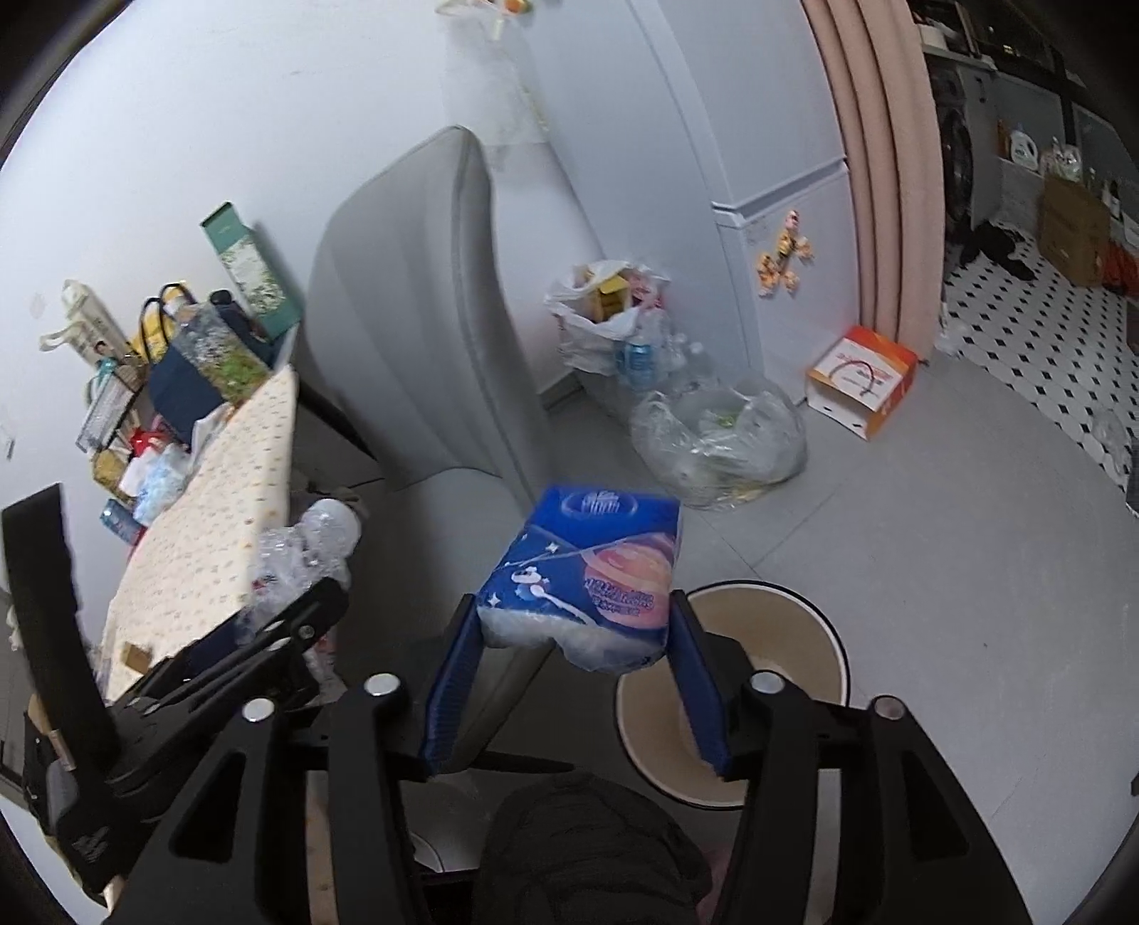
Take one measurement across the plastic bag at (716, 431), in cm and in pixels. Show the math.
True size ~ 28.4 cm
Edges: (704, 380), (735, 504)
Size in the image = sqrt((735 - 704)**2 + (504 - 380)**2) = 128 px
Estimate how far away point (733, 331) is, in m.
0.866
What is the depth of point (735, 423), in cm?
81.6
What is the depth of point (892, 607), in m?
0.660
